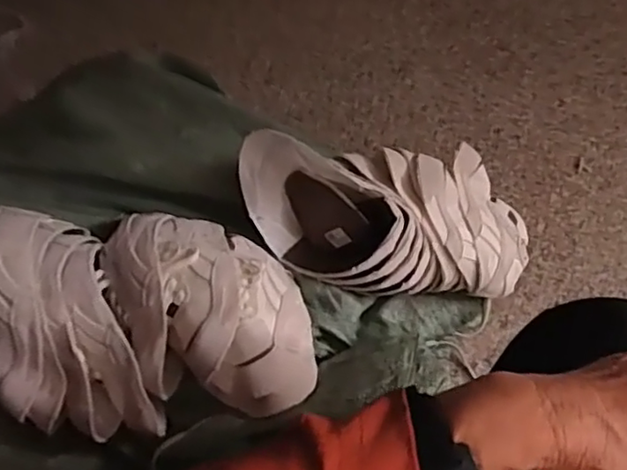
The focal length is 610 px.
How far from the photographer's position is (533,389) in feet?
0.931

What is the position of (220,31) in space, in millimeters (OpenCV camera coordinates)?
(-177, -403, 1277)

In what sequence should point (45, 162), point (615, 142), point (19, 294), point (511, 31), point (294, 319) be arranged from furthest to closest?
1. point (511, 31)
2. point (615, 142)
3. point (45, 162)
4. point (294, 319)
5. point (19, 294)

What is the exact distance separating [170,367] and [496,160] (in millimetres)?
601

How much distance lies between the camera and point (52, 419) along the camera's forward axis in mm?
648

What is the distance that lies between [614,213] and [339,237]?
456 mm

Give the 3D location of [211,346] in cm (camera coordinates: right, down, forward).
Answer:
(-9.7, 11.0, 62.5)

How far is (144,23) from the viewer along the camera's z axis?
4.293 feet

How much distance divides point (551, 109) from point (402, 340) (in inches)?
22.40

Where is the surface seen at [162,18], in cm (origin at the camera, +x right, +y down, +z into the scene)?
(-29.4, -43.5, 131.7)

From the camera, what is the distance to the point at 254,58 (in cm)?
121.1

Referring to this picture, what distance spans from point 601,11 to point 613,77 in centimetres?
17.7

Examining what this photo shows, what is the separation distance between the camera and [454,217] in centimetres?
75.2

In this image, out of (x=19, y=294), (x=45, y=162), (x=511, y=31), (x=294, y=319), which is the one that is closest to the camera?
(x=19, y=294)

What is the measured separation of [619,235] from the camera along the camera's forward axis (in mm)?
872

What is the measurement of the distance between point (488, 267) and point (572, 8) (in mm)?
686

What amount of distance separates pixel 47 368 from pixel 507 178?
2.265ft

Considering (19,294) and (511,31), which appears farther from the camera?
(511,31)

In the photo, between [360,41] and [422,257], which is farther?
[360,41]

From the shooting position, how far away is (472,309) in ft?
2.717

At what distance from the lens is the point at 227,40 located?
1251mm

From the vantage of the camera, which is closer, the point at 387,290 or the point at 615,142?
the point at 387,290

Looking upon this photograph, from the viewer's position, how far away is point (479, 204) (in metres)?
0.781
